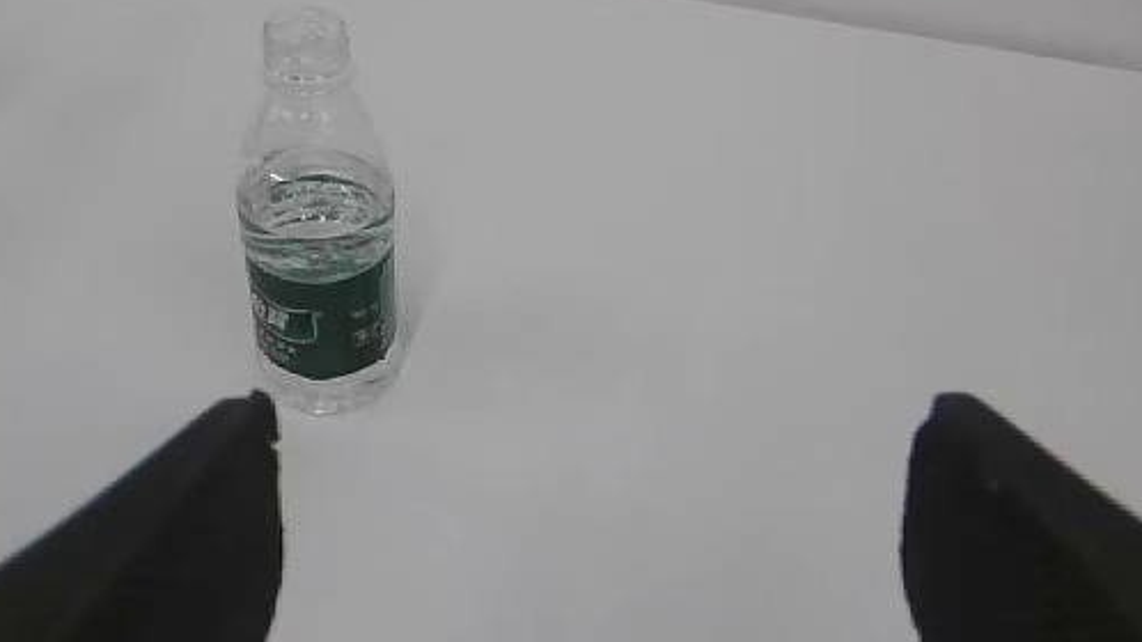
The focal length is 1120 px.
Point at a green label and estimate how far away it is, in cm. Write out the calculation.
Pixel: (322, 331)
Edges: (254, 321), (394, 316)
Apparent span = √((394 - 254)² + (321 - 316)²) = 140 px
Real span ≈ 5.5 cm
Distance = focal length · real span / apparent span = 1120 · 5.5 / 140 = 44.0 cm
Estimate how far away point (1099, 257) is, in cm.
60.4
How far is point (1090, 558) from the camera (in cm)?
8.4
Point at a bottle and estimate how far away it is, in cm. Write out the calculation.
Pixel: (315, 193)
Edges: (239, 219), (392, 202)
Apparent span = √((392 - 239)² + (219 - 202)²) = 154 px
Real span ≈ 5.6 cm
Distance = focal length · real span / apparent span = 1120 · 5.6 / 154 = 40.7 cm
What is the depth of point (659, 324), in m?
0.536
